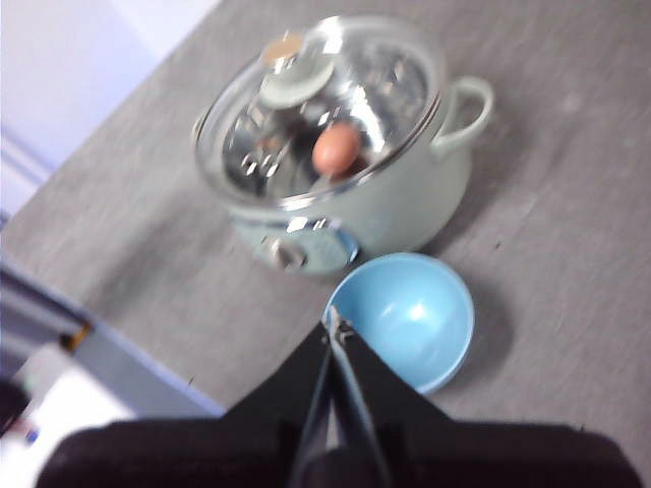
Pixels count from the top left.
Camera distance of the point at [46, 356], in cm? 56.5 cm
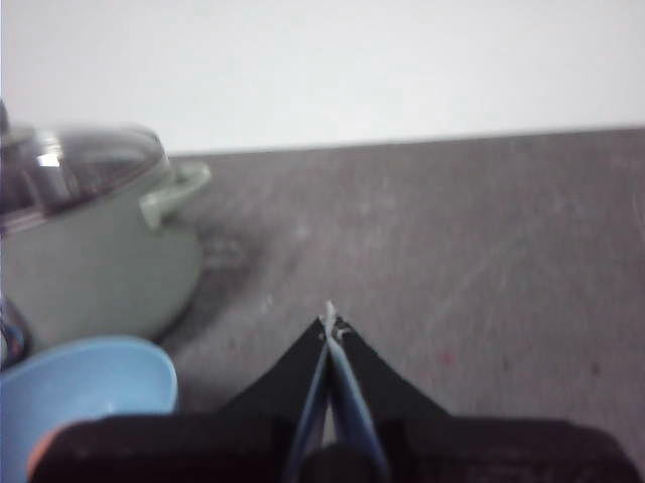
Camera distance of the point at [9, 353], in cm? 26.4 cm
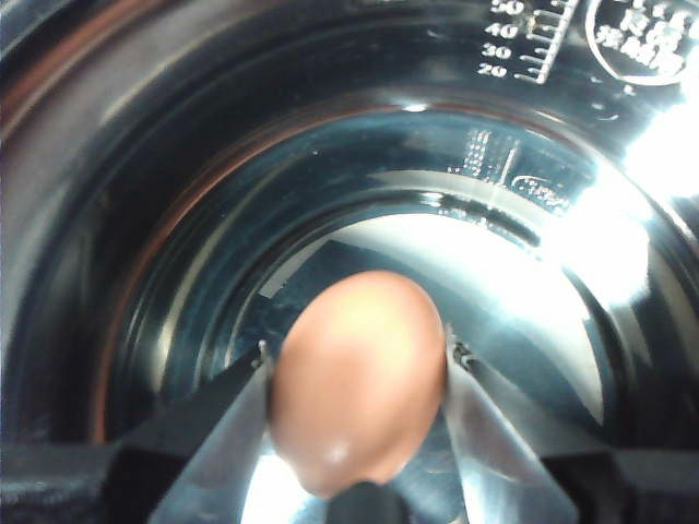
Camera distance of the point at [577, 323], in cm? 17.3 cm
